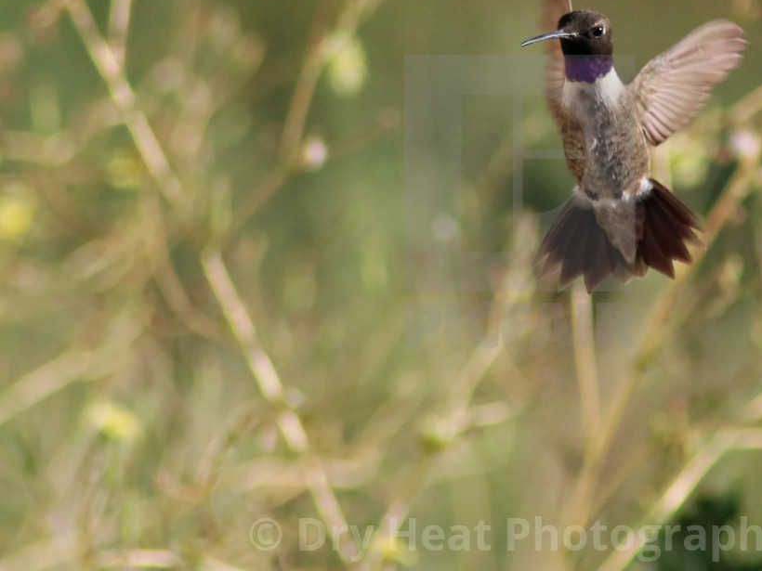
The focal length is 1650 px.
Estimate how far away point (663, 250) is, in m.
0.448
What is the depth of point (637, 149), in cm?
47.7
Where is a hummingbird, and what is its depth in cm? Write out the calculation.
Position in the image: (624, 144)
Edge pixels: (601, 281), (608, 22)
Size in pixels = sqrt((608 - 601)^2 + (281 - 22)^2) = 259 px
Actual size ≈ 7.3 cm
Depth = focal length * actual size / size in pixels = 1650 * 7.3 / 259 = 46.5 cm
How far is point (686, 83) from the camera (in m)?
0.481
